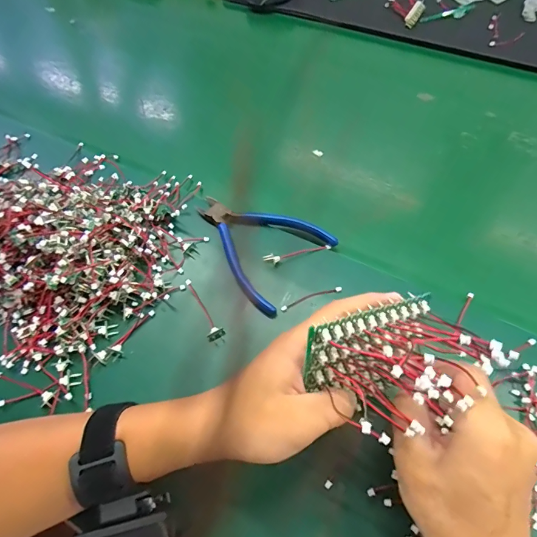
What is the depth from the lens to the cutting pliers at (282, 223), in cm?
38.0
